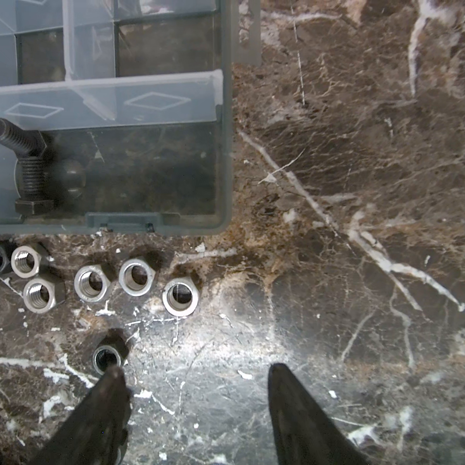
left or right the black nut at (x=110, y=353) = Left
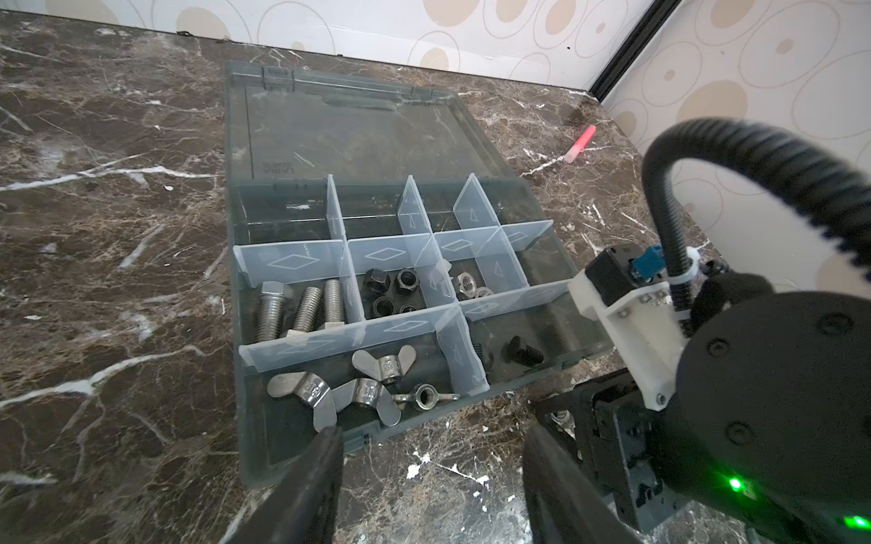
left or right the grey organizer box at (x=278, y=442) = Left
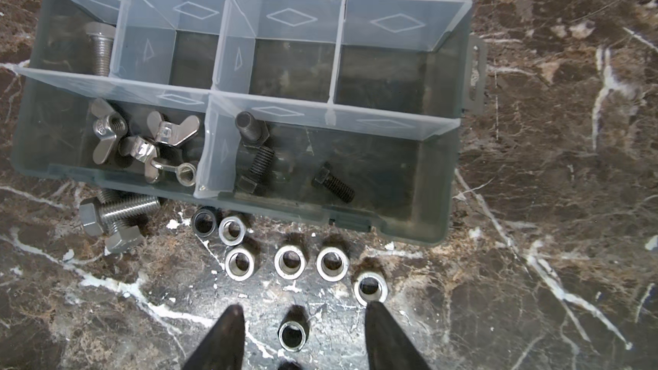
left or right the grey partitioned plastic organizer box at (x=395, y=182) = Right
